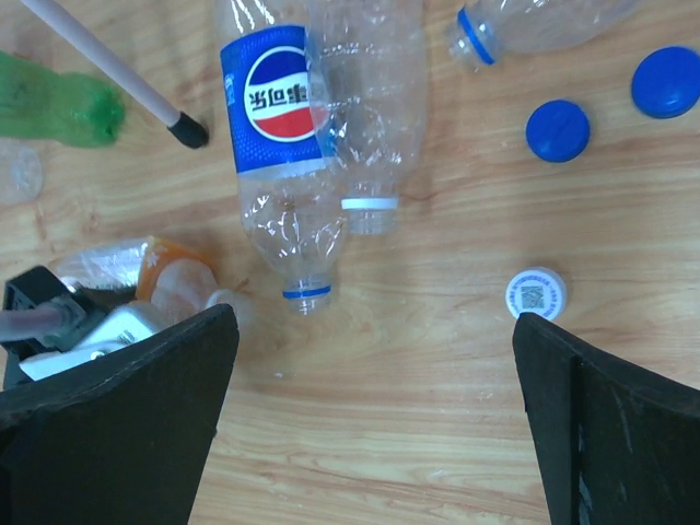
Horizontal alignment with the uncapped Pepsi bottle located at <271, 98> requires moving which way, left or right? Left, no doubt.
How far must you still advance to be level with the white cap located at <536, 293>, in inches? 2.3 in ahead.
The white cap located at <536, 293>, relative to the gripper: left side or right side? I'd say right.
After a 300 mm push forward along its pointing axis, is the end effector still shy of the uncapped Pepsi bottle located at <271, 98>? no
